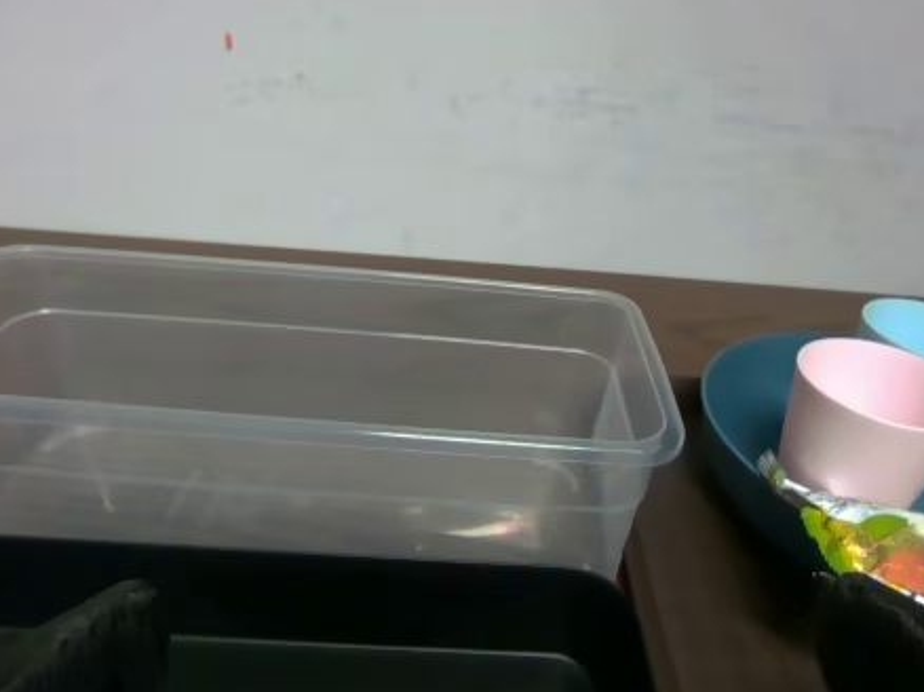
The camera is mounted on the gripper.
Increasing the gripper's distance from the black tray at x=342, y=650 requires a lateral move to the right.
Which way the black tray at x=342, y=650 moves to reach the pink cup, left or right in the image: right.
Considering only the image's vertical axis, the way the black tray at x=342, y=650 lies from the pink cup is down.
